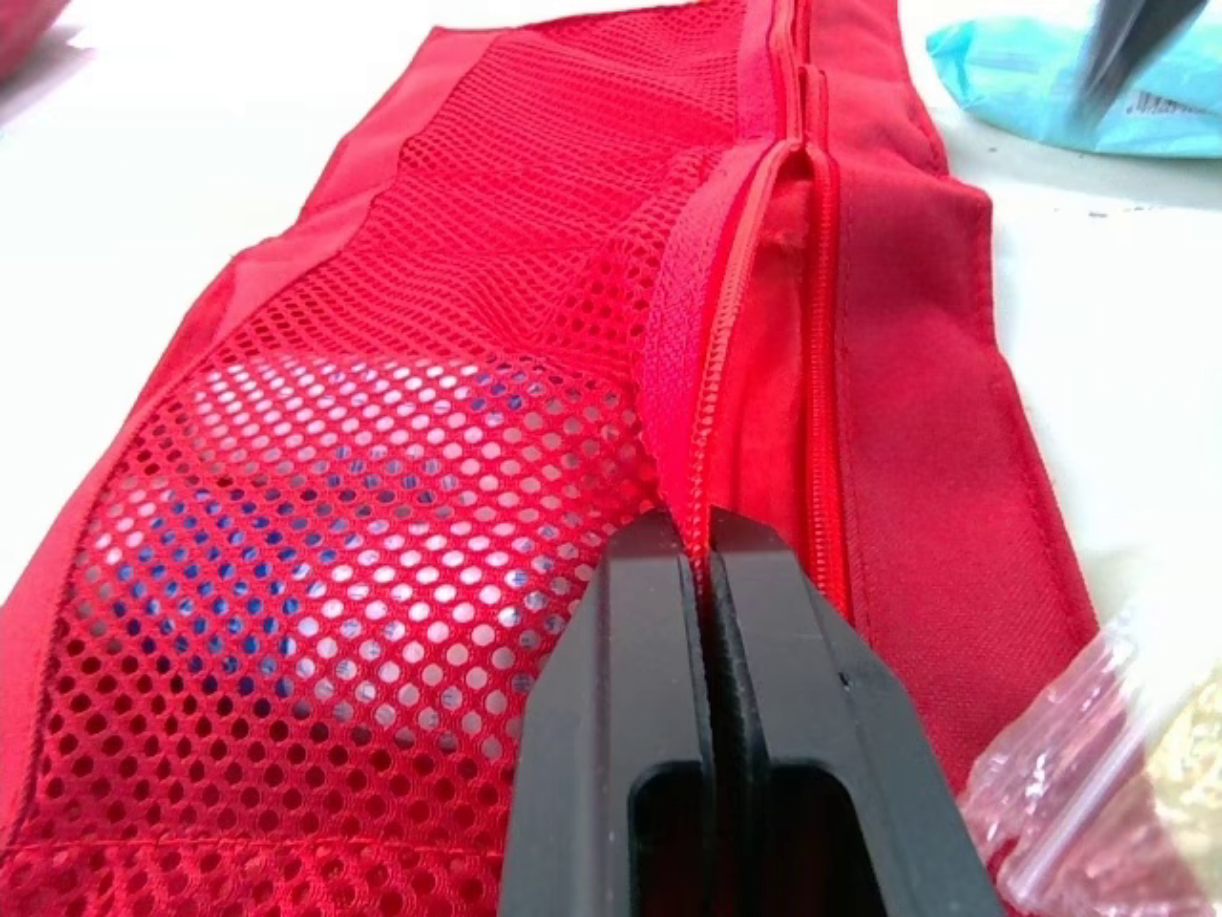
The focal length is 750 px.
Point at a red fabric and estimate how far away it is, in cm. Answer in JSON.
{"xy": [281, 625], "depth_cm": 10.2}
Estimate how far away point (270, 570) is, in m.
0.11
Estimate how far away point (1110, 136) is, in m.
0.20
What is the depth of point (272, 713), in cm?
9.6
